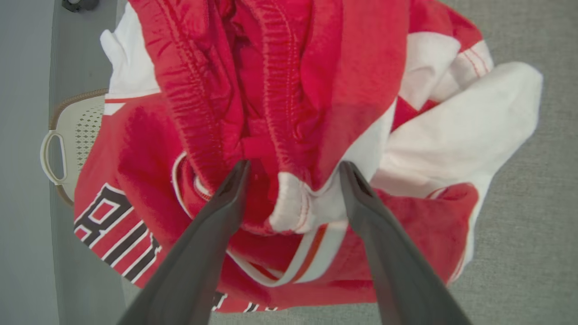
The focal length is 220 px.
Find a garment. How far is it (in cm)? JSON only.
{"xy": [298, 86], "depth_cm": 10.2}
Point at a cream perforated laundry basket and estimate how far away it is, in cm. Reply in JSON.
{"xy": [75, 123], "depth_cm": 48.7}
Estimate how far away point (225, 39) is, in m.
0.110
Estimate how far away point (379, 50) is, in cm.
9.1
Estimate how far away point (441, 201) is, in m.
0.094
